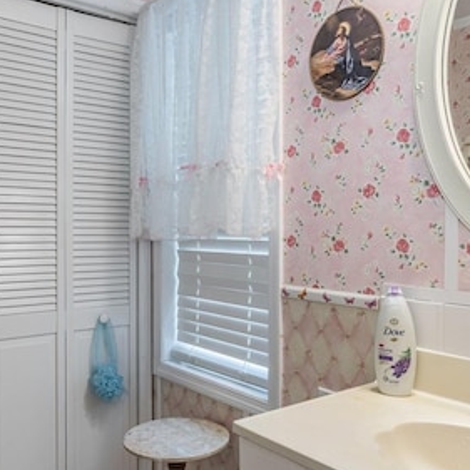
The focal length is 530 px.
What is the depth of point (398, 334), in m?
1.23
